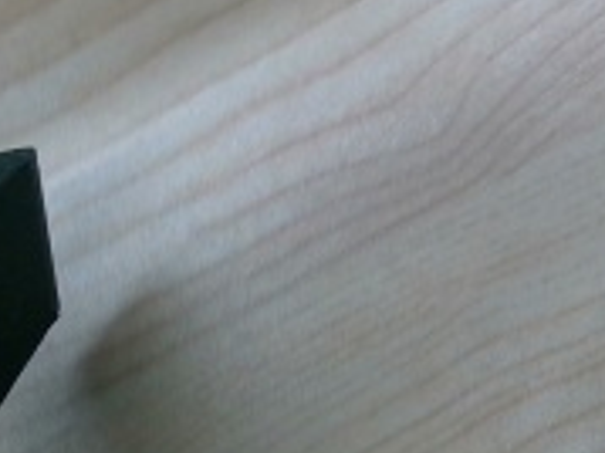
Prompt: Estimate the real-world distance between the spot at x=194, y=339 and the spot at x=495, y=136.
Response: 7.1 cm.

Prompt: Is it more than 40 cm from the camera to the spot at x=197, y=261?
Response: No.

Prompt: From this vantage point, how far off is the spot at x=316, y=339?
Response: 13.8 cm.

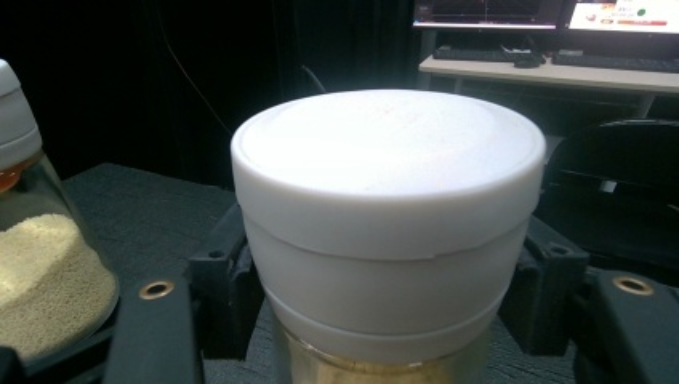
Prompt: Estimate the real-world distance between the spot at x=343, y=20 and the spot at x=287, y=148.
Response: 246.7 cm.

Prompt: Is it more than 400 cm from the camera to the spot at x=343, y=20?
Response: No.

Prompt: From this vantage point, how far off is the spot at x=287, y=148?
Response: 6.1 cm.

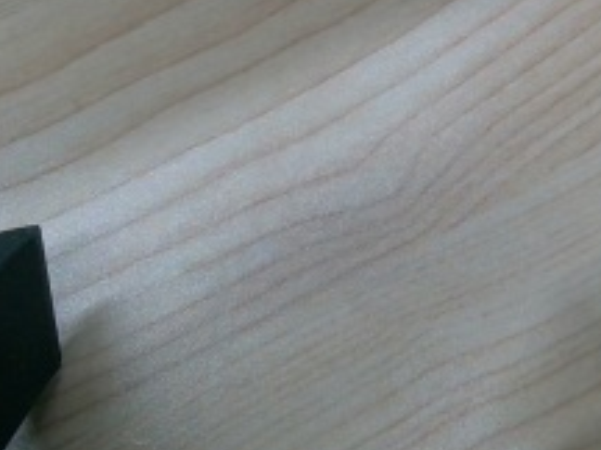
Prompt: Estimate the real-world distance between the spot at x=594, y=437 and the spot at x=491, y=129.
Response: 7.7 cm.

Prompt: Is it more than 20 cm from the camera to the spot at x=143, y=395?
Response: No.

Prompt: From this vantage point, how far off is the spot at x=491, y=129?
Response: 15.6 cm.

